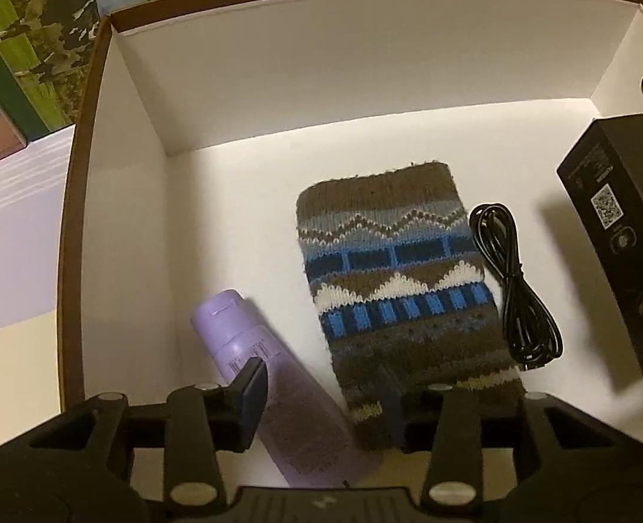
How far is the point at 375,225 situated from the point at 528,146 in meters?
0.145

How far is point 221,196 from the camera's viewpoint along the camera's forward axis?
262 millimetres

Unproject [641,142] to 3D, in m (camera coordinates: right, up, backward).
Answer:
(0.144, 0.053, -0.155)

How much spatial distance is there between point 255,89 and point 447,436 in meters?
0.220

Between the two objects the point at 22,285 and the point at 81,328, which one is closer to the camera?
the point at 81,328

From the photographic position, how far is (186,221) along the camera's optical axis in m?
0.252

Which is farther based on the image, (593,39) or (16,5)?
(593,39)

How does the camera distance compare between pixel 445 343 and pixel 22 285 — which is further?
pixel 22 285

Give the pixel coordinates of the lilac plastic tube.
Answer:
(276, 376)

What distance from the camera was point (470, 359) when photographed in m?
0.196

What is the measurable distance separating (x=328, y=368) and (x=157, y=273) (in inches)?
3.81

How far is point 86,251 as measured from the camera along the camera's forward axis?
0.427 ft

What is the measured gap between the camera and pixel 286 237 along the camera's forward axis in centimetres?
25.0

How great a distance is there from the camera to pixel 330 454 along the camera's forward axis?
188 millimetres

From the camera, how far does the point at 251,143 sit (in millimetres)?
278

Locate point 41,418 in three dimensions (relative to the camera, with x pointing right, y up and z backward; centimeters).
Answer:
(-15.9, -8.9, -20.3)

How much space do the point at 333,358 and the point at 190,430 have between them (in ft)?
0.428

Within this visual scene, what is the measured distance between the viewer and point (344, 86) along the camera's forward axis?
10.03 inches
